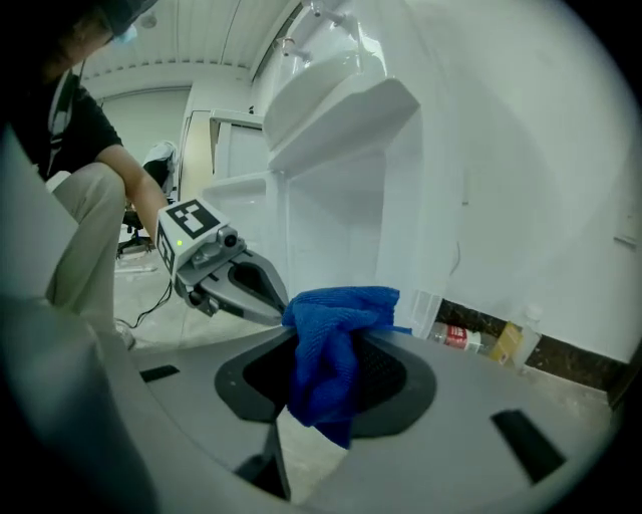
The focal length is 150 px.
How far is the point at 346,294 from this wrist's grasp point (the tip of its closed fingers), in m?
0.035

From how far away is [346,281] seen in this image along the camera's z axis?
435mm

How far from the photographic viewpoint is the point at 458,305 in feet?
0.991

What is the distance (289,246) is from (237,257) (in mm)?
146

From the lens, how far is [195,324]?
0.345 meters

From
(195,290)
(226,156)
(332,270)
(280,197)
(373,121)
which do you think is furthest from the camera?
(226,156)

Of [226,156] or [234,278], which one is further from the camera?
[226,156]

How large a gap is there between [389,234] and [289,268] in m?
0.262

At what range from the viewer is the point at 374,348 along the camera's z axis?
0.242ft

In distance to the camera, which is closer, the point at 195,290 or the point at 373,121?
the point at 373,121

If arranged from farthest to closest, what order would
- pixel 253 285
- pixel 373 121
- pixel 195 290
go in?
pixel 253 285 > pixel 195 290 > pixel 373 121

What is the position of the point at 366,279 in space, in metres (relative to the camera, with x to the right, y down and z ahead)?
(0.116, 0.066, 0.390)

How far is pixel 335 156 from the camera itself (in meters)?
0.169

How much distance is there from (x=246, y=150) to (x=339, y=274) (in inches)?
27.99

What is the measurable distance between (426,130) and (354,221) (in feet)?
0.966

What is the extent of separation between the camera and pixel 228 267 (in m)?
0.176

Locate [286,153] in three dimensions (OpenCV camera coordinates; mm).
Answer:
(-56, -156, 204)

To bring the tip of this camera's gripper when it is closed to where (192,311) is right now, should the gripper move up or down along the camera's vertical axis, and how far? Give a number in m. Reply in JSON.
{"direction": "down", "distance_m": 0.137}

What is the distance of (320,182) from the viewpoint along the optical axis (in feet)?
0.983

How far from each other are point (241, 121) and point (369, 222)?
0.747 metres

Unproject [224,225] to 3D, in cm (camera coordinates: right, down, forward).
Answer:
(-13.2, -3.9, 18.0)

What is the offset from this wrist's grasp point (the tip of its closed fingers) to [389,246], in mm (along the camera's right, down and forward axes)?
(68, -61, 24)

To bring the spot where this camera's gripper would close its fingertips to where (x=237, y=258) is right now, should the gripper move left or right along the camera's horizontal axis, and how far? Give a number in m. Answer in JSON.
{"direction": "left", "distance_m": 0.111}

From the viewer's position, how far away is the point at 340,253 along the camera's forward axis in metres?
0.403

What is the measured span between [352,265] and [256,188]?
12.60 inches

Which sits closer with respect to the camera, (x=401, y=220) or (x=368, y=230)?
(x=401, y=220)

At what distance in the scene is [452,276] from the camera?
302 millimetres
